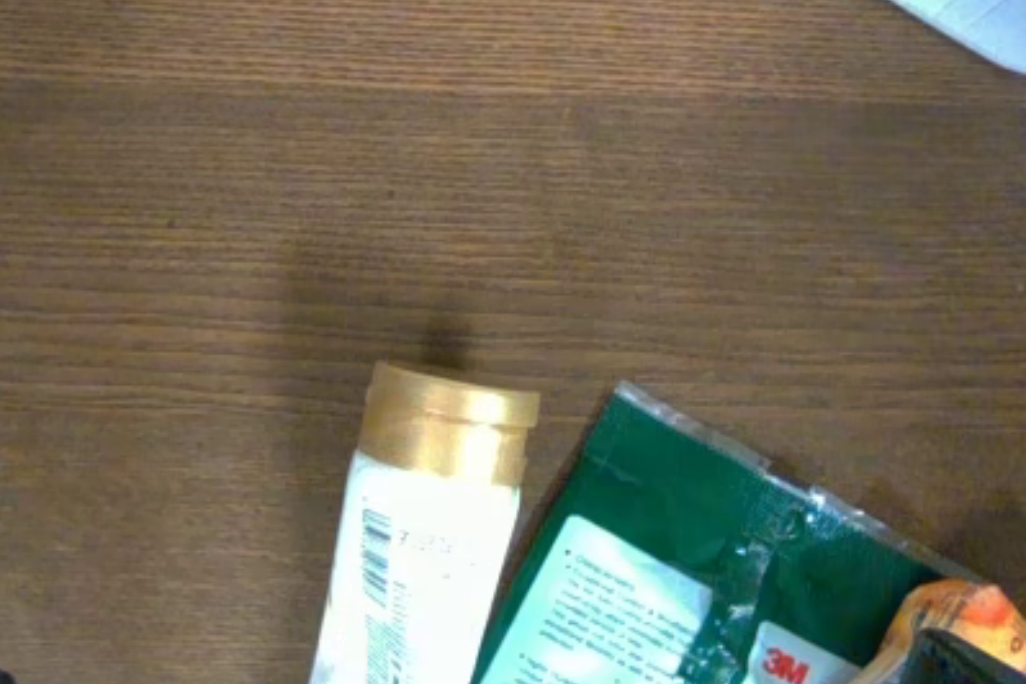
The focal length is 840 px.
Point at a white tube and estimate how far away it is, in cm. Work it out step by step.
Pixel: (433, 495)
Edge pixels: (324, 614), (477, 647)
Apparent span = sqrt((477 - 324)^2 + (647 - 614)^2) = 157 px
Actual span: about 4.4 cm
Depth = focal length * actual span / apparent span = 840 * 4.4 / 157 = 23.5 cm
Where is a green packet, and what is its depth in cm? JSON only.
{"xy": [700, 605], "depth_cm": 26.1}
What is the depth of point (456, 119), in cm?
26.5
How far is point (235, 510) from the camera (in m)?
0.267
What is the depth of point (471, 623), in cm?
22.3
